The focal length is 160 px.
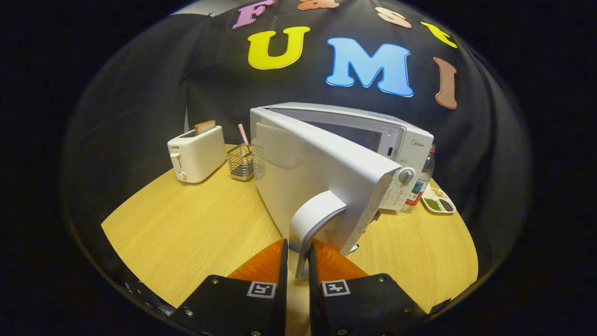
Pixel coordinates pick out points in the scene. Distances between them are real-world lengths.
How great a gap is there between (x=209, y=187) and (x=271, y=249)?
0.414 m

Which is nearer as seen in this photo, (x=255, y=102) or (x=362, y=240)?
(x=362, y=240)

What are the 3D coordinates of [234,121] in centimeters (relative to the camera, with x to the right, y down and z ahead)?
(-32.0, -27.2, 74.8)

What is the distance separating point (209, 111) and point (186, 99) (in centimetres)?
23.3

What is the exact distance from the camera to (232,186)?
44.8 cm

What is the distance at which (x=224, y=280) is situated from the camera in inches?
2.44

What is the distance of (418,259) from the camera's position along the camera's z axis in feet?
0.698

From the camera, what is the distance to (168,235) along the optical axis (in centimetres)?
25.9

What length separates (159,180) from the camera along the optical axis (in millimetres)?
461

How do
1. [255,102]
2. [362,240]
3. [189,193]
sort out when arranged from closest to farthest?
[362,240] → [189,193] → [255,102]

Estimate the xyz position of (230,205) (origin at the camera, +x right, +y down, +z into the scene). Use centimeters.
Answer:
(-17.5, 10.7, 37.6)

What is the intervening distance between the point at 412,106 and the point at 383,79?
164mm

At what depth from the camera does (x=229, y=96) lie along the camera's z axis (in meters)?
0.685

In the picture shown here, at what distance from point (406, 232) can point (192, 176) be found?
0.622 m

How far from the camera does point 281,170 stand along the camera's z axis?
0.213 metres

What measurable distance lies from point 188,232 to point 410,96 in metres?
0.876

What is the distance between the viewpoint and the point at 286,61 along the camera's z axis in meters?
0.552

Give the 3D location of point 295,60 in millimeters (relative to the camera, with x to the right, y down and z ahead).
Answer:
(-11, -529, 538)

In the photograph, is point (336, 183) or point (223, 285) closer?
point (223, 285)

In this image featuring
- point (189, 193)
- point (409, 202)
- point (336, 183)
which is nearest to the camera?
point (336, 183)

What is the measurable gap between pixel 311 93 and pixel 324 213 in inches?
24.66

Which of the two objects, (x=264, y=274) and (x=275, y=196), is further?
(x=275, y=196)

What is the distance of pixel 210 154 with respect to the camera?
49.3cm
